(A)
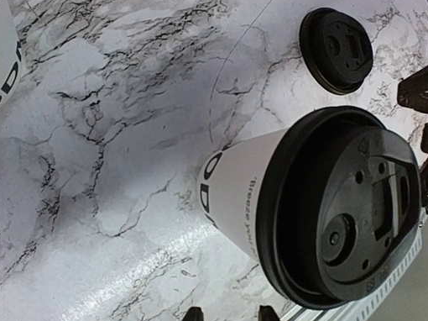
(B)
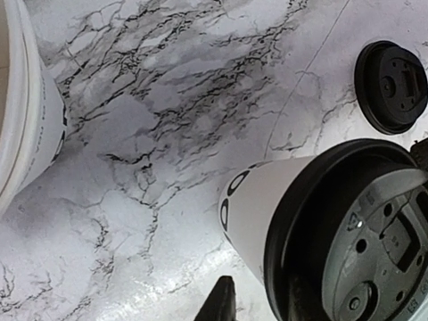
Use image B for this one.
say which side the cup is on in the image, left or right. Right
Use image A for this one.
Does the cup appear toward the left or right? Right
